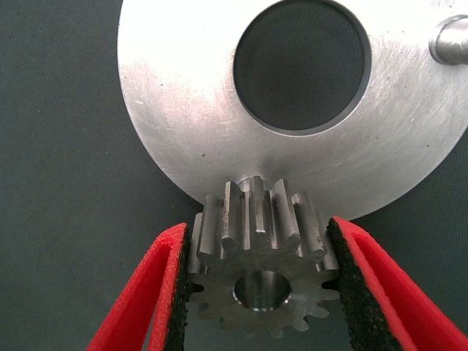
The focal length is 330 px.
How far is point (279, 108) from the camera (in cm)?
13.0
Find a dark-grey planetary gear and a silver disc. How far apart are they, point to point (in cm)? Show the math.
Dark-grey planetary gear: pixel (262, 257), depth: about 8.1 cm
Silver disc: pixel (185, 19), depth: about 11.5 cm
Gap across the image: about 7.6 cm
Depth gap = 11.5 - 8.1 = 3.4 cm
Total distance = sqrt(gap across the image^2 + depth gap^2) = sqrt(7.6^2 + 3.4^2) = 8.3 cm
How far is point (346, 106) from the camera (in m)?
0.128
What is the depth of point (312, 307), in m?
0.090
